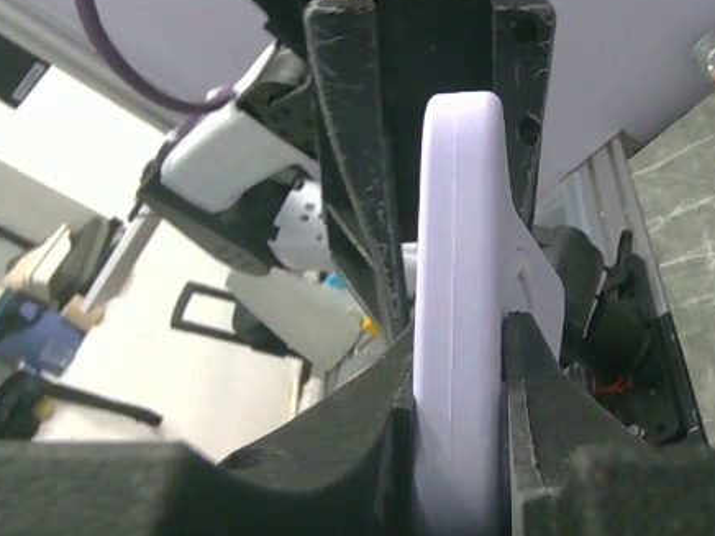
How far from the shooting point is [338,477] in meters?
0.063

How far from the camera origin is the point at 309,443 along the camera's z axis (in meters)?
0.081

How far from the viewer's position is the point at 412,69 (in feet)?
0.773

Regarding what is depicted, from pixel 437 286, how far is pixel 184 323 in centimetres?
206.3

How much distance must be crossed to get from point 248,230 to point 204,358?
8.198 ft

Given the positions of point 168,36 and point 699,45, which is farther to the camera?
point 168,36

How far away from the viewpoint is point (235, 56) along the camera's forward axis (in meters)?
0.767

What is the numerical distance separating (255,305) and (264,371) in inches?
80.72

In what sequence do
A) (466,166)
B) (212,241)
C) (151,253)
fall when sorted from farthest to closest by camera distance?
(151,253)
(212,241)
(466,166)

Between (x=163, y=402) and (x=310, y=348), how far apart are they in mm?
1866

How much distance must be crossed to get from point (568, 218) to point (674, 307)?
0.730ft

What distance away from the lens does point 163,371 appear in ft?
9.548

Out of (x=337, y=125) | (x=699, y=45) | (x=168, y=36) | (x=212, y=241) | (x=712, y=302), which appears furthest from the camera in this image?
(x=168, y=36)

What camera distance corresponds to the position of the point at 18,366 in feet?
9.386

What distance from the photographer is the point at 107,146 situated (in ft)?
10.701

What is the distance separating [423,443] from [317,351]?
103.3cm

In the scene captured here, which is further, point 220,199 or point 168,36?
point 168,36

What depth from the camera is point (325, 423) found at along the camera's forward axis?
0.089 m

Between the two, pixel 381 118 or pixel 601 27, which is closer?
pixel 381 118

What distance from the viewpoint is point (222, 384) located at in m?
2.982

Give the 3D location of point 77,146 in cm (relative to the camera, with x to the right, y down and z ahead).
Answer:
(-113.8, -51.2, 322.4)

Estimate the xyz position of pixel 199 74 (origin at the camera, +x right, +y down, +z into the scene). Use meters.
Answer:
(-0.163, -0.205, 0.788)

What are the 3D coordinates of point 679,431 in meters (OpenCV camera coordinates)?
(0.234, 0.121, 0.490)
